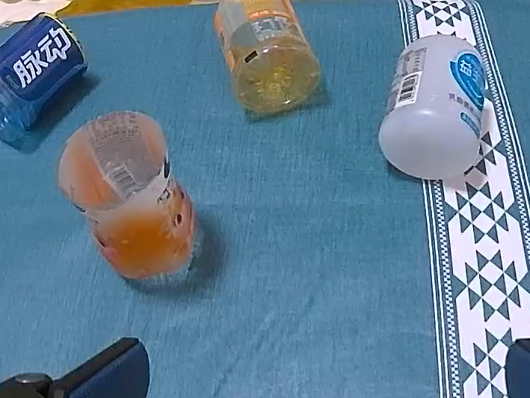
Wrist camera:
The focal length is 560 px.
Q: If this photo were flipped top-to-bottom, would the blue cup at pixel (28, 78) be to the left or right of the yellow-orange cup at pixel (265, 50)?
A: left
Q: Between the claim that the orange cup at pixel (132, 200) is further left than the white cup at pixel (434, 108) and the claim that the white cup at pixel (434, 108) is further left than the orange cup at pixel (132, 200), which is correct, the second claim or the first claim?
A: the first claim
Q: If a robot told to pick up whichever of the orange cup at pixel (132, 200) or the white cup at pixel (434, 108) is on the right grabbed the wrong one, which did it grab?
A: the orange cup
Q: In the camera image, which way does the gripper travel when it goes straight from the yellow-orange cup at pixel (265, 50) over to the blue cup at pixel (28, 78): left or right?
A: left
